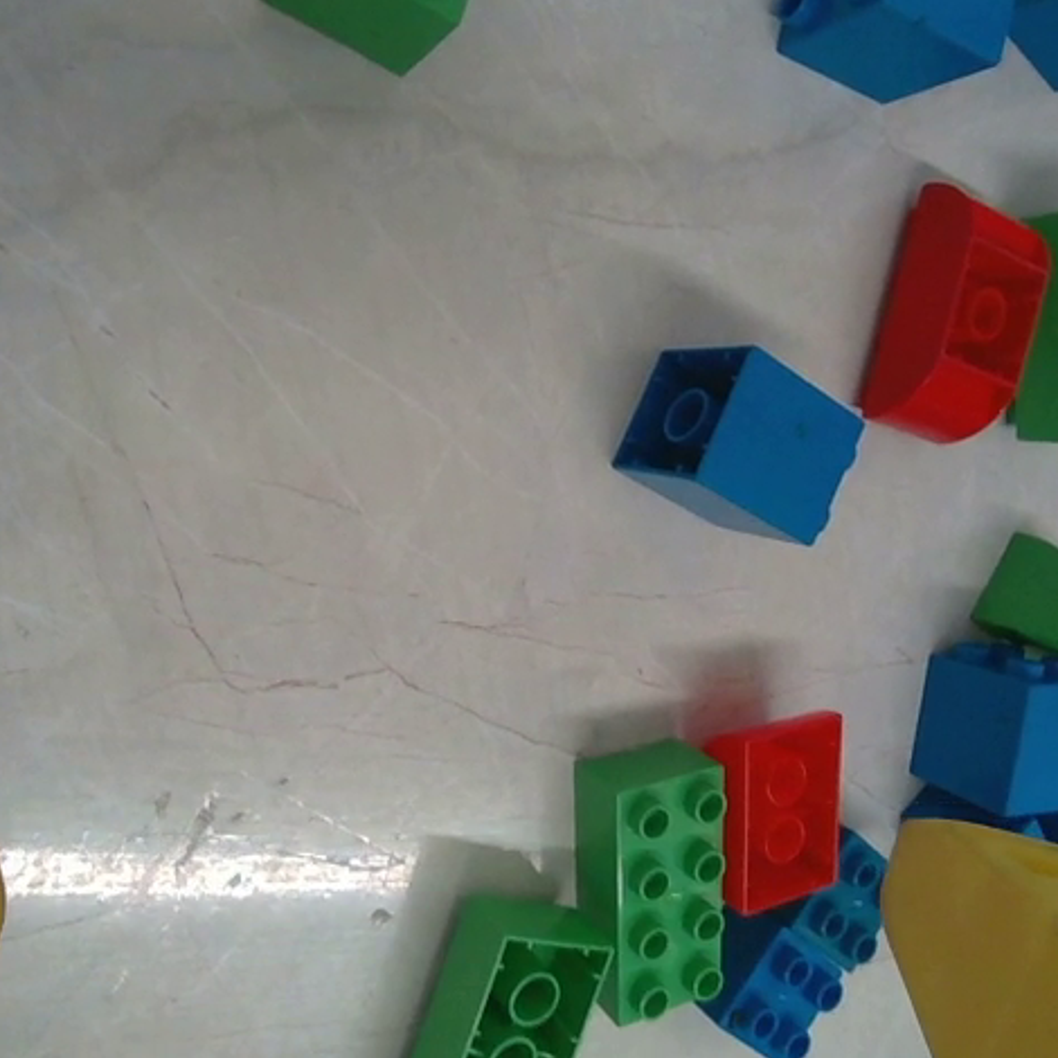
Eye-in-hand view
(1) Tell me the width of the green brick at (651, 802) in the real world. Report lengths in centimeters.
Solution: 3.5 cm
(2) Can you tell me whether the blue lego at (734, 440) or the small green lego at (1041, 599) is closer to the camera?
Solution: the blue lego
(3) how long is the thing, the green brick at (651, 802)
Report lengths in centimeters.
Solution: 6.6 cm
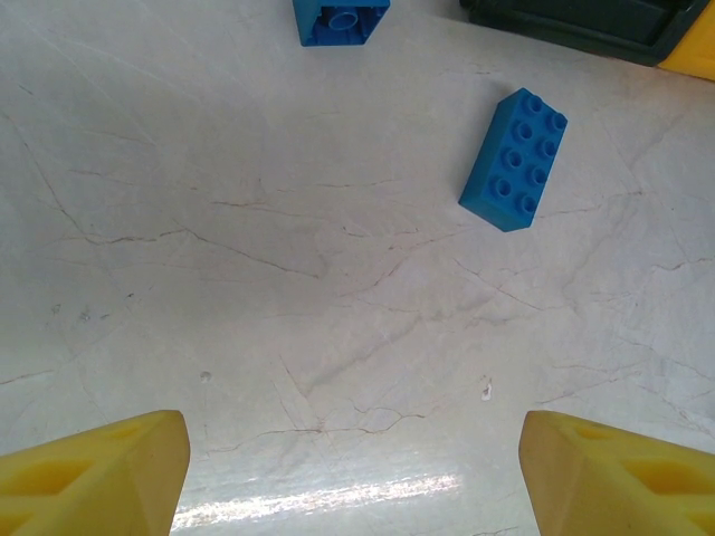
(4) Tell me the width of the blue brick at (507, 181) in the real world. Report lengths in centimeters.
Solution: 3.5 cm
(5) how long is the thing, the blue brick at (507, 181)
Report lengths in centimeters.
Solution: 6.5 cm
